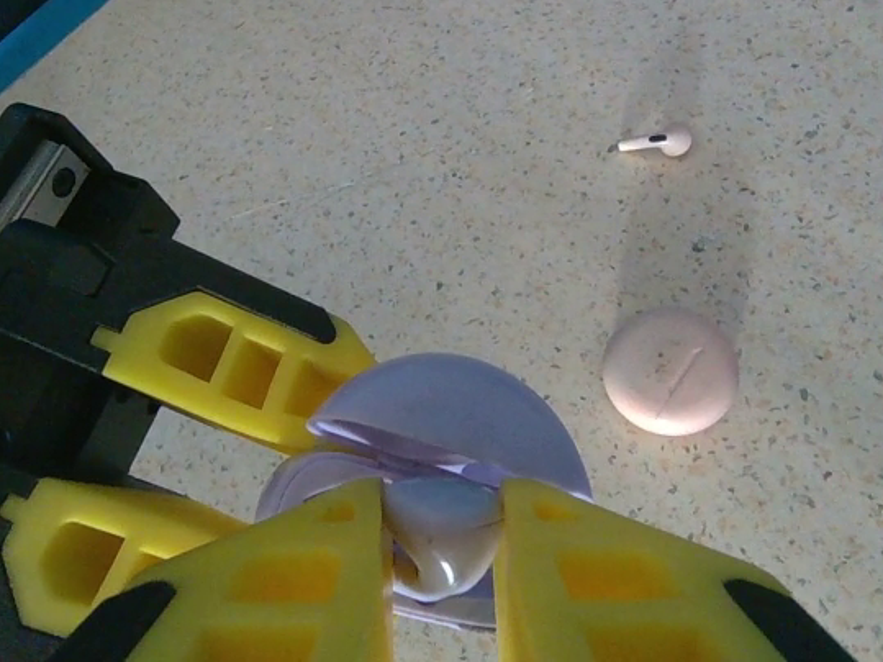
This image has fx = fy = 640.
- estimated depth of the closed pinkish-white case @ (670, 372): 236 millimetres.
- real distance the greyish-lilac earbud @ (441, 556) to the table @ (400, 40): 348 millimetres.
- distant one of the greyish-lilac earbud @ (441, 556), the table @ (400, 40): The table.
